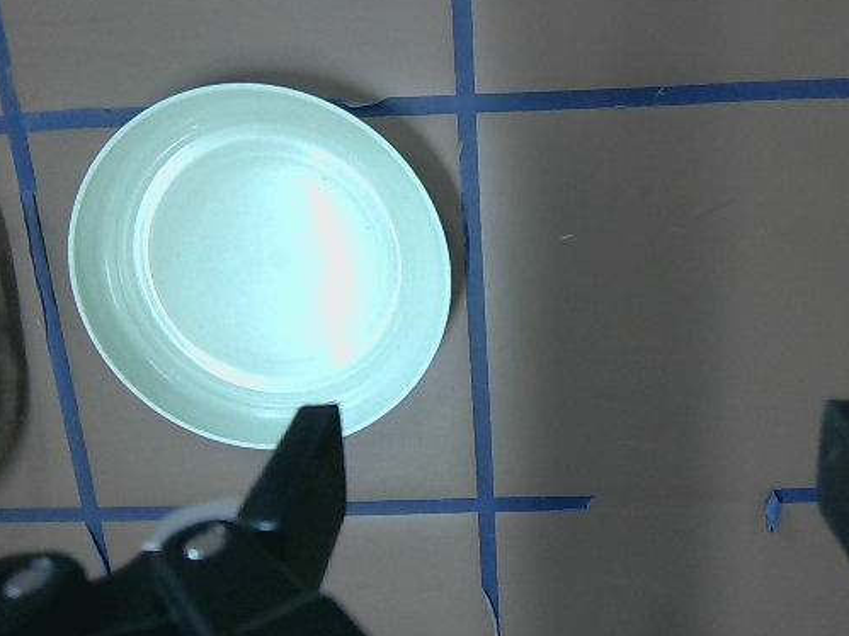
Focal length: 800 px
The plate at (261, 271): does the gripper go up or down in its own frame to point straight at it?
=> Down
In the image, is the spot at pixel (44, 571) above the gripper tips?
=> No
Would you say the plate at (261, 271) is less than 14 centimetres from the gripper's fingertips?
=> No
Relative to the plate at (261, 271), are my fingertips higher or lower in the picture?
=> Lower
